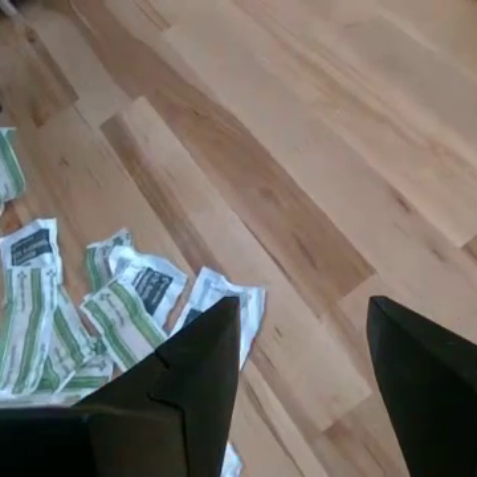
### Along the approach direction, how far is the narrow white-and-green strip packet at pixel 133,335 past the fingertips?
131 mm

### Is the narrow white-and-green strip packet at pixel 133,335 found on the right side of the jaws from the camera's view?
No

